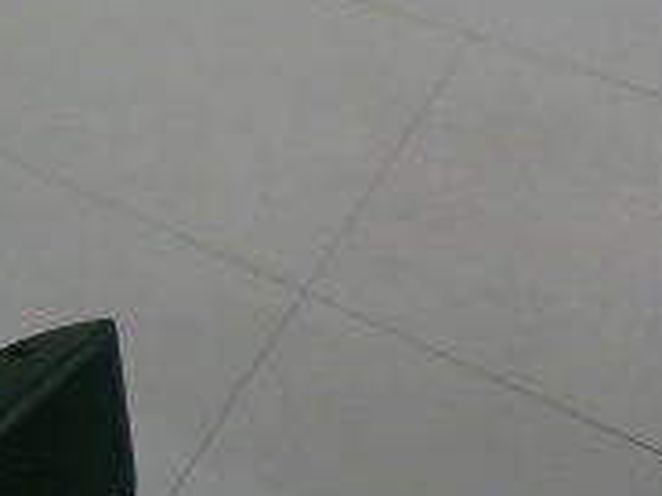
[request] hey which is further back, the point at column 132, row 371 or the point at column 110, row 161
[reply] The point at column 110, row 161 is farther.
[request] hey which is further back, the point at column 414, row 74 or the point at column 472, row 258
[reply] The point at column 414, row 74 is farther.
[request] Tell me how far into the scene the point at column 200, row 454 sits, measured from the camera.
[reply] The point at column 200, row 454 sits about 183 mm away.
[request] At what distance from the camera does the point at column 345, row 465 appear?
[reply] I'd say 174 mm.
[request] What distance separates the point at column 229, row 407 from the camera?
[reply] The point at column 229, row 407 sits about 187 mm away.
